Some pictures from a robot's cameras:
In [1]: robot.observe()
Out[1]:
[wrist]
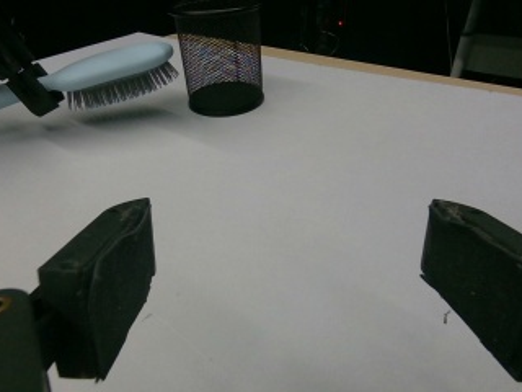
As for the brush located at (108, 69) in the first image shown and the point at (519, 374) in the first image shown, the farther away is the brush located at (108, 69) in the first image shown.
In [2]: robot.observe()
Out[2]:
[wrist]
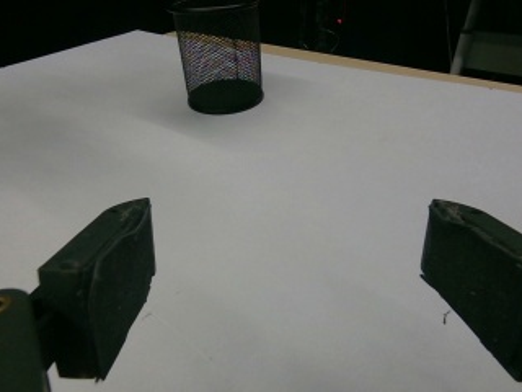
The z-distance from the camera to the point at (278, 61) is 47.6 cm.
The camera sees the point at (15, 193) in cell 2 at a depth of 27.1 cm.
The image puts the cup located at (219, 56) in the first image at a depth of 32.5 cm.
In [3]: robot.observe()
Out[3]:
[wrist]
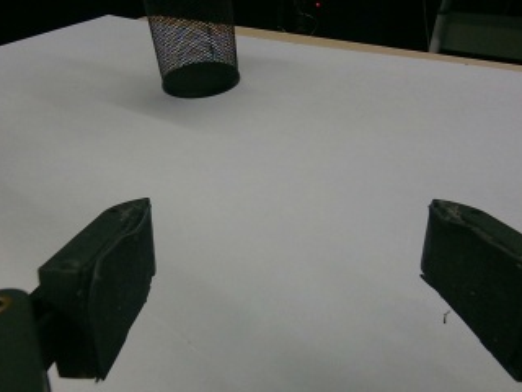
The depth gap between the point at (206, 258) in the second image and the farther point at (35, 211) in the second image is 4.3 cm.
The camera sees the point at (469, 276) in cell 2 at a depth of 8.0 cm.
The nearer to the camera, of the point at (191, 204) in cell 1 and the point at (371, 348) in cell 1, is the point at (371, 348) in cell 1.
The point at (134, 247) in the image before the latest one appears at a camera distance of 7.8 cm.
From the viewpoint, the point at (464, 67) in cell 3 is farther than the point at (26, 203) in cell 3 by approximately 12.6 cm.
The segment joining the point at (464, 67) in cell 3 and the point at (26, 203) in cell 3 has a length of 41.2 cm.
